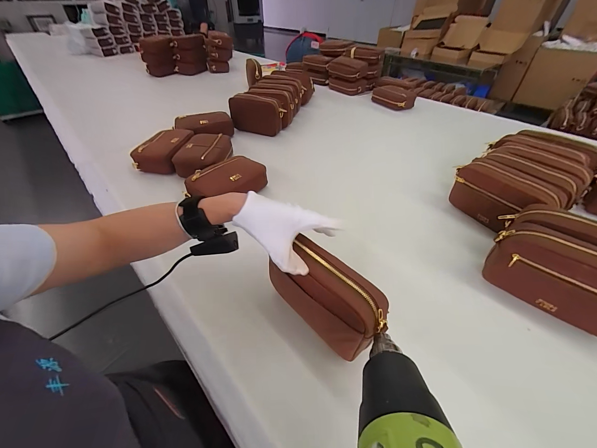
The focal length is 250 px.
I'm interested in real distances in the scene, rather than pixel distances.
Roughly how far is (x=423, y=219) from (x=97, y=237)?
640 millimetres

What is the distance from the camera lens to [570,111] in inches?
51.58

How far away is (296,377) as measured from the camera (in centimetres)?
38.0

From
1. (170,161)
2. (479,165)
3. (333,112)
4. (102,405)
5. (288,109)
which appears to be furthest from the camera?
(333,112)

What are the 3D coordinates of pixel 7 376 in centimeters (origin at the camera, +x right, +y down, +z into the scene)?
(-21.3, 11.1, 18.5)

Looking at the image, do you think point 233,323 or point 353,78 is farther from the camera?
point 353,78

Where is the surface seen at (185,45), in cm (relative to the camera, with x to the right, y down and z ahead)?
(-63.7, -100.3, 142.7)

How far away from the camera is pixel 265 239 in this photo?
1.159ft

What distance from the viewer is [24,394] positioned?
0.187 m

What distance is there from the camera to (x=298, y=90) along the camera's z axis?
1010 millimetres

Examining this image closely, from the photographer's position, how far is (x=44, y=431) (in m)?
0.184

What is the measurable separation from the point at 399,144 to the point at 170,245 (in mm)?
831

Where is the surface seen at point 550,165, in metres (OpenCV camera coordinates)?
(0.537, -0.125, 0.540)

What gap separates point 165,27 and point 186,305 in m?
2.407

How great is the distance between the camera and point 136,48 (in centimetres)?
187.2

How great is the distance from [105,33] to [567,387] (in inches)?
104.61

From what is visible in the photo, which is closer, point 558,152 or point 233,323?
point 233,323

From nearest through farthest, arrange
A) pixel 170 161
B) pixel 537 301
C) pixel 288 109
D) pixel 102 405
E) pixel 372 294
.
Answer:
pixel 102 405 → pixel 372 294 → pixel 537 301 → pixel 170 161 → pixel 288 109

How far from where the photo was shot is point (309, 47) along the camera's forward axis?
6.552ft

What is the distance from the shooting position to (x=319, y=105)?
1.213 metres

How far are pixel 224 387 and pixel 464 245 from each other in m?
0.529

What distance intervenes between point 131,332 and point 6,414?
21.56 inches
